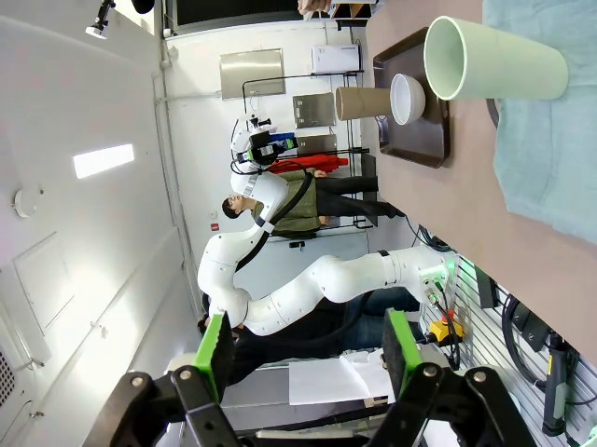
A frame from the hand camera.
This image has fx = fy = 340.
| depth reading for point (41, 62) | 1.45 m |
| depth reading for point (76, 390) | 1.63 m |
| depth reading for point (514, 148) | 0.39 m |
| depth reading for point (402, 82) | 0.67 m |
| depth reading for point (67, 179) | 1.87 m |
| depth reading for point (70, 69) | 1.80 m |
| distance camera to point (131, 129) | 2.97 m |
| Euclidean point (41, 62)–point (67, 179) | 0.81 m |
